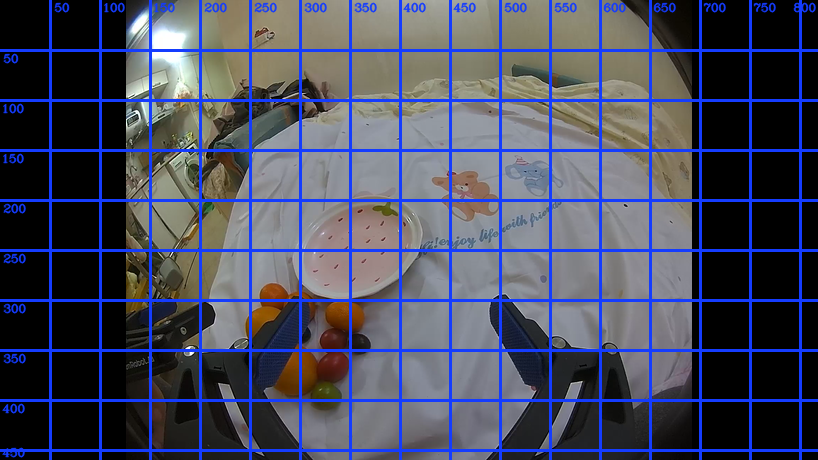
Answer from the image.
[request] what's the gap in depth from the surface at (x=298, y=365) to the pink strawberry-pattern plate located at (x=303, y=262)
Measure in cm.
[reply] 13.2 cm more distance.
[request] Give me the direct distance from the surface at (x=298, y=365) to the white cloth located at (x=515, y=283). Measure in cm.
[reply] Around 26.5 cm.
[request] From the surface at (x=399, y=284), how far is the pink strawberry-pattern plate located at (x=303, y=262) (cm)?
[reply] About 15.0 cm, straight-line.
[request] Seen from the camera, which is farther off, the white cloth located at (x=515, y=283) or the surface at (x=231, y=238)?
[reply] Farther: the surface at (x=231, y=238)
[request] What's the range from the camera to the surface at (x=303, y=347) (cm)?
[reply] Estimated at 20.9 cm.
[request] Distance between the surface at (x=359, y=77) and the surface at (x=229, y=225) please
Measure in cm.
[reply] Around 134.5 cm, point to point.
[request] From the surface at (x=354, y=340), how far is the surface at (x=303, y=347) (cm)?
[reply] 6.2 cm or so.
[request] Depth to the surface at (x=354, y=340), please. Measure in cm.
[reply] 21.8 cm from the camera.
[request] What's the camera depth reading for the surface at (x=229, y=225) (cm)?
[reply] I'd estimate 40.1 cm.
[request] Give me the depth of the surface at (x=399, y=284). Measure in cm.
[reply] Close to 27.3 cm.
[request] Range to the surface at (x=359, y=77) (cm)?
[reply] It's 120.9 cm away.
